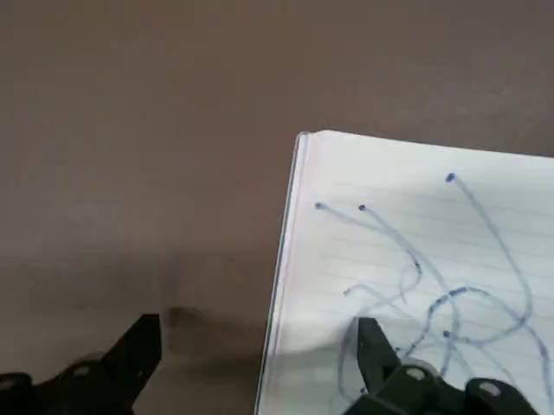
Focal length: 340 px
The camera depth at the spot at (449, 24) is 147 mm.
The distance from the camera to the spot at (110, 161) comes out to 159 mm.
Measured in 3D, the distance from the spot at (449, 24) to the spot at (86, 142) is 175 mm.
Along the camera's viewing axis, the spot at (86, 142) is 159 mm out.
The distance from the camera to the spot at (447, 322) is 142 mm.
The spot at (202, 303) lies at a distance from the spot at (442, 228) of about 112 mm.
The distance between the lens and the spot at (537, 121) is 144 mm.
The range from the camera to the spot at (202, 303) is 155 mm.
